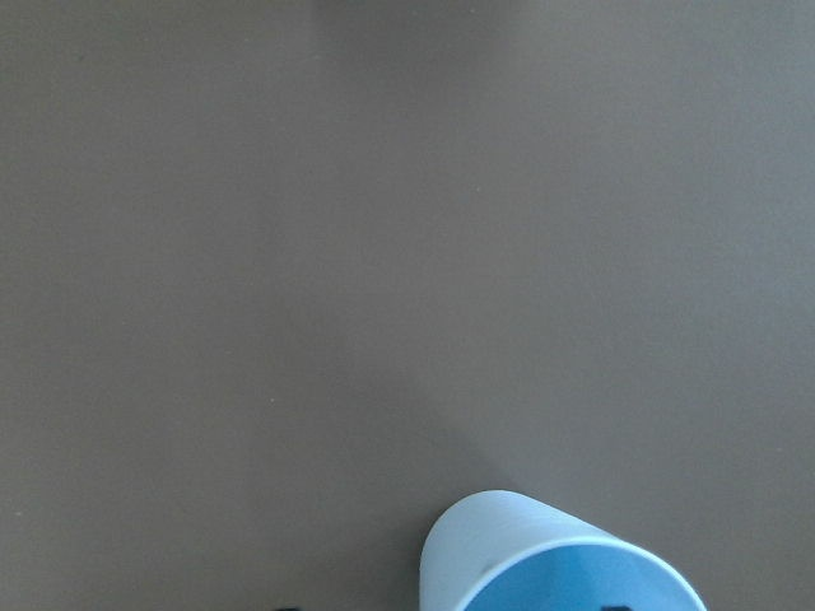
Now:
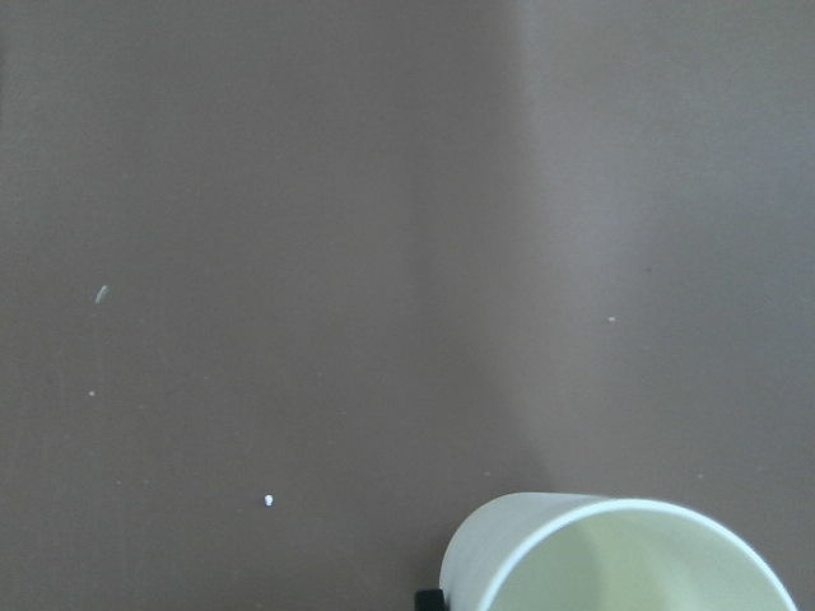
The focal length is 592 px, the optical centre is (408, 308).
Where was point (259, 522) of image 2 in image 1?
out of view
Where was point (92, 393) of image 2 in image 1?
out of view
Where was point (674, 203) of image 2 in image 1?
out of view
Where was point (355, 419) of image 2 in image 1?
out of view
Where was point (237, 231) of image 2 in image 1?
out of view
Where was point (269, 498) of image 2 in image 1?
out of view
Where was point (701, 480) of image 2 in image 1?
out of view
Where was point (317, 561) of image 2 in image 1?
out of view
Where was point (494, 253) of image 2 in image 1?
out of view
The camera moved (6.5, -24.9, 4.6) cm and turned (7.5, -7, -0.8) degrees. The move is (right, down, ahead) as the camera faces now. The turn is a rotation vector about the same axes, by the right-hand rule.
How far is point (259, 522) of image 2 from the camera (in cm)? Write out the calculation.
Match in image 1: out of view, so can't triangulate
Estimated depth ≈ 20.9 cm
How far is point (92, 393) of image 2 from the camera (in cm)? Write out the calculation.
Match in image 1: out of view, so can't triangulate
Estimated depth ≈ 21.7 cm
